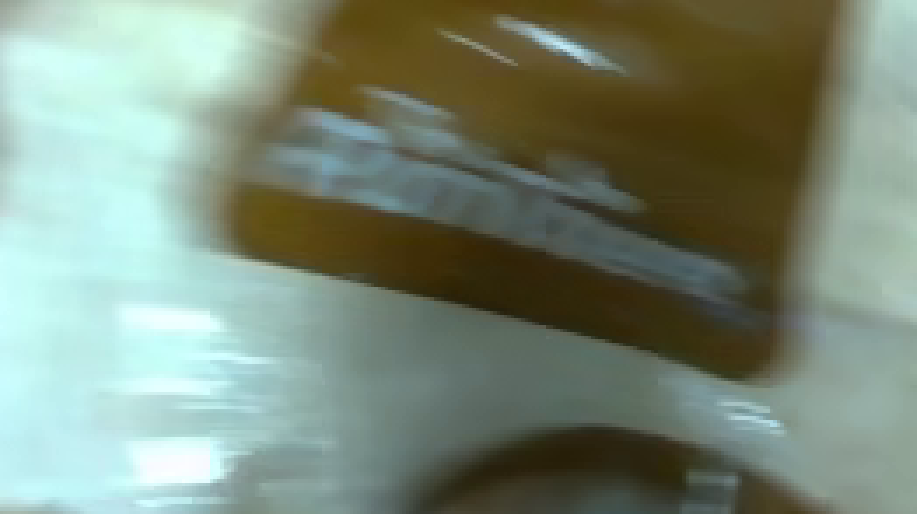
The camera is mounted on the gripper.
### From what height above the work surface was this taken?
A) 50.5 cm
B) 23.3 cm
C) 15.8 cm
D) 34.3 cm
C

